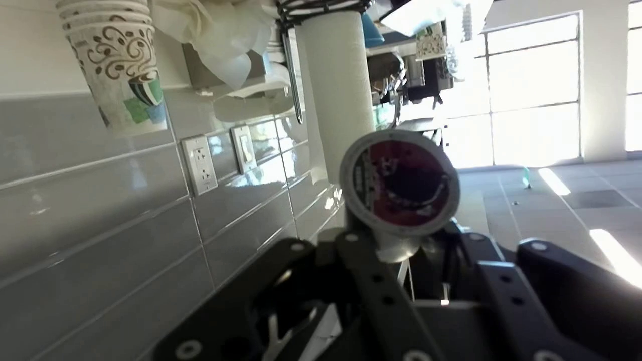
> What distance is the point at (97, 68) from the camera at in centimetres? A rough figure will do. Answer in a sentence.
It's 38 cm away.
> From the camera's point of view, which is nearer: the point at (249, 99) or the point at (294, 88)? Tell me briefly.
The point at (294, 88), by the look of it.
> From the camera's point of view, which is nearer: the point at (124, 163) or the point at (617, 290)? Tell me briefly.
Closer: the point at (617, 290)
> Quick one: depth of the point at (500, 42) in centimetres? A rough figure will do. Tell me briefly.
Estimated at 366 cm.
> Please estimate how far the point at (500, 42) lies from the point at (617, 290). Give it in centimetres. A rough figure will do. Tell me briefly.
Straight line: 418 cm.
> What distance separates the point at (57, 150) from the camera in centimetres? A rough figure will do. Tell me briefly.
About 49 cm from the camera.
